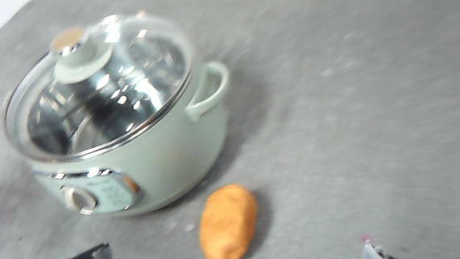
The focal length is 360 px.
A guess about which side of the orange-brown rounded potato the lid is on turned out incorrect. Which side was guessed, left or right? Return JSON.
Answer: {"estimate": "right"}
If the knob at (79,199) were moved to the opposite side of the gripper, would it then be to the left of the gripper from the camera's view? Return JSON.
Answer: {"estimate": "no"}
To keep the lid from colliding with the orange-brown rounded potato, which sideways direction in the image should it not be moved, right or left? Return JSON.
Answer: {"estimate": "right"}
